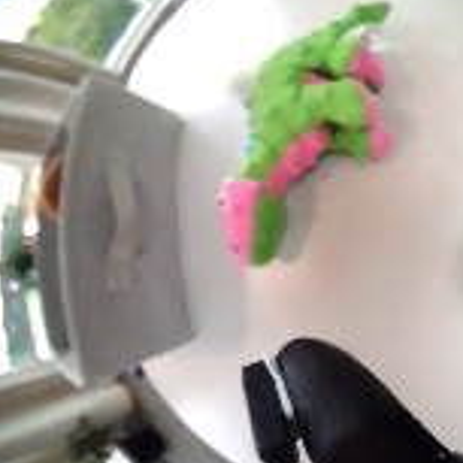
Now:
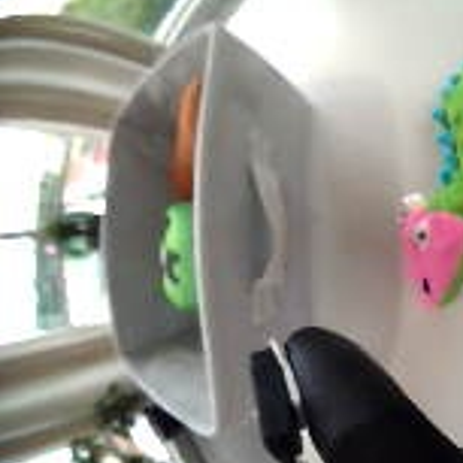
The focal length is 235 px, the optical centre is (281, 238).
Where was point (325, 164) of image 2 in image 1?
[187, 165]
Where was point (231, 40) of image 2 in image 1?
[95, 80]
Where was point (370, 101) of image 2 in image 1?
[218, 105]
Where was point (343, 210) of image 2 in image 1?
[198, 199]
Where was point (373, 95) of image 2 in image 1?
[221, 100]
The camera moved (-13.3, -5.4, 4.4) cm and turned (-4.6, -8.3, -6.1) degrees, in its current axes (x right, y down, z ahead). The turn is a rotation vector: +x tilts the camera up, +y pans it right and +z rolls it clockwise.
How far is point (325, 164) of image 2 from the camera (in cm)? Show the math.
In image 1: (187, 165)
Lens distortion: too large to triangulate
Estimated depth ≈ 28.6 cm
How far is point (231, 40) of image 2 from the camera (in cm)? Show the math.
In image 1: (95, 80)
Lens distortion: too large to triangulate
Estimated depth ≈ 17.5 cm
